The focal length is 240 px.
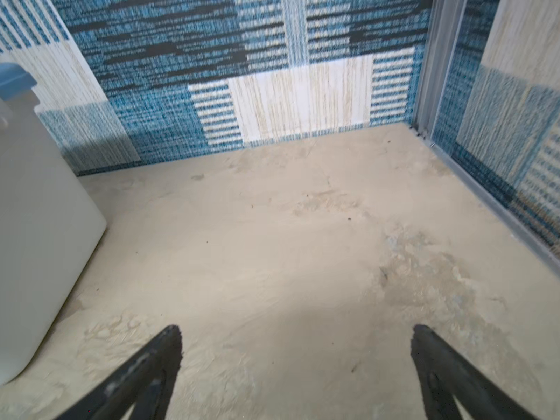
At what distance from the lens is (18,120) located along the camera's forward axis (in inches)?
9.45

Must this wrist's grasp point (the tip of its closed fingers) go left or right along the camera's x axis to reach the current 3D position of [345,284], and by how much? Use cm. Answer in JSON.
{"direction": "right", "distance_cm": 5.7}

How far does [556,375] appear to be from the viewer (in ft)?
0.480

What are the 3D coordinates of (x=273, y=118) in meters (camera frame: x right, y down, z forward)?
(-0.010, -0.164, 0.453)

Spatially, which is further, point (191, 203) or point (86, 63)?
point (86, 63)

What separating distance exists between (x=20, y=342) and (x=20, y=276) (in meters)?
0.050

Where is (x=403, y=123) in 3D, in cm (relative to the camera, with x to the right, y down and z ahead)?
(22.6, -14.7, 41.4)

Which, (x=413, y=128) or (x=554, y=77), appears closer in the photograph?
(x=554, y=77)

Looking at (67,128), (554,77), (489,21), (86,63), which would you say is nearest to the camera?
(554,77)

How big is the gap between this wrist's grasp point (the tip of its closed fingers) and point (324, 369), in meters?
0.105

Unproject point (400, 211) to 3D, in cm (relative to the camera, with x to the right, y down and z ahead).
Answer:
(14.4, 0.1, 27.1)

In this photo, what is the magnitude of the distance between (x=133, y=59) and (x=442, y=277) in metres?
0.514

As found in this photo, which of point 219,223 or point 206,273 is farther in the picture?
point 219,223

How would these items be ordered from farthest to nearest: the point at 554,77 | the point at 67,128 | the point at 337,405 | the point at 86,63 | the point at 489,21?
the point at 67,128 → the point at 86,63 → the point at 489,21 → the point at 554,77 → the point at 337,405

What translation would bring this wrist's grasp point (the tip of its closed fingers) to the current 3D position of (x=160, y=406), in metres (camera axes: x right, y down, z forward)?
(-0.047, 0.014, -0.009)

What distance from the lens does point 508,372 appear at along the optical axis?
5.99 inches

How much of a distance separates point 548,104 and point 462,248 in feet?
0.575

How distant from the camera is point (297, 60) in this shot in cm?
39.5

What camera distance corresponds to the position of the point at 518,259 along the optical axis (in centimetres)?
20.4

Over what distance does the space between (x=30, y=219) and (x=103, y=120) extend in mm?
281

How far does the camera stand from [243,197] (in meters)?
0.337

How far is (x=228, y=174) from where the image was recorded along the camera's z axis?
0.388 metres

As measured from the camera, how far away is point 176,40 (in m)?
0.381

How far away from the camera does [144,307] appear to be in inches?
9.40

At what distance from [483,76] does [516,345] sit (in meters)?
0.319

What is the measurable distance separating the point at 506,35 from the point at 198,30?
0.418 m

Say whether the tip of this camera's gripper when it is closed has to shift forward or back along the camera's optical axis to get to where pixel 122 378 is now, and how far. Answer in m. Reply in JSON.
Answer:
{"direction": "back", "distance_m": 0.023}
